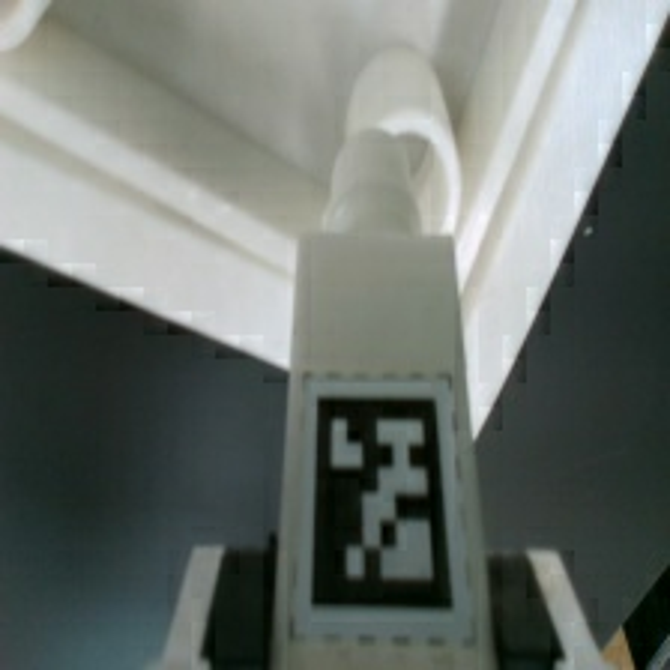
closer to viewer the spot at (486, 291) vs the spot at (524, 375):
The spot at (486, 291)
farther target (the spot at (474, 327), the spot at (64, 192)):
The spot at (474, 327)
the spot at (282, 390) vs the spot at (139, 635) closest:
The spot at (282, 390)
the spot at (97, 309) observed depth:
18.2 centimeters
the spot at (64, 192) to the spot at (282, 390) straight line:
9.2 centimeters
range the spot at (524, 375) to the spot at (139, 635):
21.5 centimeters
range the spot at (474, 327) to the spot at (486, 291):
0.8 centimeters
